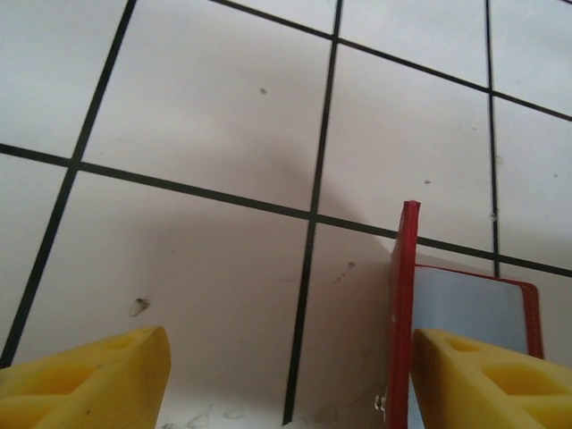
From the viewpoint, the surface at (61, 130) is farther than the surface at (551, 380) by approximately 7 cm.
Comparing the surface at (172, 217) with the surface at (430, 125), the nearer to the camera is the surface at (172, 217).
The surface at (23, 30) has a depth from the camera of 15 cm.
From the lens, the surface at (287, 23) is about 18 cm away.
